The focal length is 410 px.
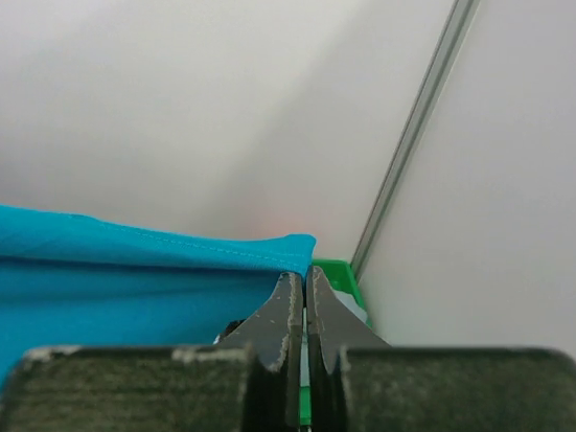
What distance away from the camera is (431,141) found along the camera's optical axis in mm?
701

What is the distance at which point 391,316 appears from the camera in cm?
77.5

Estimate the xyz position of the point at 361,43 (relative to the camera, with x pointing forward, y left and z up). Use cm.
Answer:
(66.9, -12.1, 28.4)

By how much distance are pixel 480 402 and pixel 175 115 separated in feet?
2.512

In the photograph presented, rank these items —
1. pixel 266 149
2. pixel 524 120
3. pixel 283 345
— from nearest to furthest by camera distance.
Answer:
pixel 283 345, pixel 524 120, pixel 266 149

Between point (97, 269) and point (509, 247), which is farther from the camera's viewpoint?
point (509, 247)

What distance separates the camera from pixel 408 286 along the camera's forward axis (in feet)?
2.377

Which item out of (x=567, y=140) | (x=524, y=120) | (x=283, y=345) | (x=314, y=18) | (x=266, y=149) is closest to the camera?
(x=283, y=345)

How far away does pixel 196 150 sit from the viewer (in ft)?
2.573

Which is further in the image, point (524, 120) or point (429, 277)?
point (429, 277)

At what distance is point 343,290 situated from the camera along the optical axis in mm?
947

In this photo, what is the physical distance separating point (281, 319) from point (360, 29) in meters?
0.660

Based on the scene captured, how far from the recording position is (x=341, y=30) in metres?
0.656

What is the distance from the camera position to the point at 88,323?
0.517 ft

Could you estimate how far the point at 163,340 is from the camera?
0.516 feet

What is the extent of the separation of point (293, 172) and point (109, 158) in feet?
1.150

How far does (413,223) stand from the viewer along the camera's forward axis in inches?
28.88

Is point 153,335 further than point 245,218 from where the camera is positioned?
No

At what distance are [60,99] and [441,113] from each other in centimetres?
64.7

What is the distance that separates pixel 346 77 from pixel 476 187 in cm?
29.5

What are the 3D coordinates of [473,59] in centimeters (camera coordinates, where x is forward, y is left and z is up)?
(60.0, -27.8, 23.6)

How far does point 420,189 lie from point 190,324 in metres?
0.628

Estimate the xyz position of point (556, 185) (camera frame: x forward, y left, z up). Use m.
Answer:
(0.421, -0.288, 0.033)
